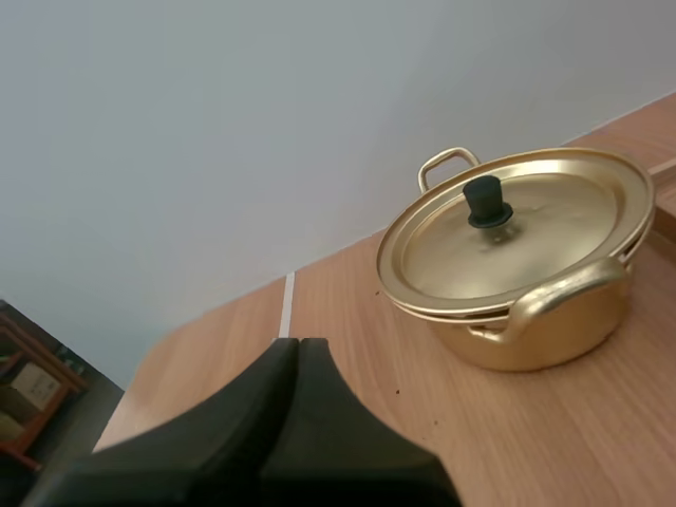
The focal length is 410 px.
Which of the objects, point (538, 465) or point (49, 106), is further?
point (49, 106)

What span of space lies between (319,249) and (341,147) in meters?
0.130

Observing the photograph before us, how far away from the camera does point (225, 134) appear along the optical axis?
0.424 metres

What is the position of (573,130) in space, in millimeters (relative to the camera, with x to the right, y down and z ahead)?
(247, -133, 442)

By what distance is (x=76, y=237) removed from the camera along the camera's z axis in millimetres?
478

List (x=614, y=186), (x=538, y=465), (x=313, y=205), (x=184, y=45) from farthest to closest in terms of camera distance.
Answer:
(x=313, y=205) > (x=184, y=45) > (x=614, y=186) > (x=538, y=465)

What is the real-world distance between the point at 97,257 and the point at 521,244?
1.567ft

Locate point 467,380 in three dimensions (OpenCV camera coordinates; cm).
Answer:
(8.0, 8.4, 26.8)

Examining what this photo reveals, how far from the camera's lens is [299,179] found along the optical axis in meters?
0.455

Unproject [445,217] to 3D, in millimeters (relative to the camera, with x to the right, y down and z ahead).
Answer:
(74, -27, 308)

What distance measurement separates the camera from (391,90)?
1.346 feet

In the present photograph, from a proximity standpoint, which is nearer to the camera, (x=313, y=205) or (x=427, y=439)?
(x=427, y=439)

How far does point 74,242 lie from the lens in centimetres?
48.1

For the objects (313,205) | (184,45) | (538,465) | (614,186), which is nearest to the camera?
(538,465)

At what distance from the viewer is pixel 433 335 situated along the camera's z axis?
1.038 feet

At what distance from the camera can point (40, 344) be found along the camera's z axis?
6.348 ft

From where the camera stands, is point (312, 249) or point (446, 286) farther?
point (312, 249)

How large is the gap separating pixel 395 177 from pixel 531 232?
0.793 feet

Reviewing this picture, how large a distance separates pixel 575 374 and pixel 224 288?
41.1 cm

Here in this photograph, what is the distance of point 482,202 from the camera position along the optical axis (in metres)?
0.251

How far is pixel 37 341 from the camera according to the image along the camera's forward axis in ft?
6.318

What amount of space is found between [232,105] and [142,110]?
0.090m

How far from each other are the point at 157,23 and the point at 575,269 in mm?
392
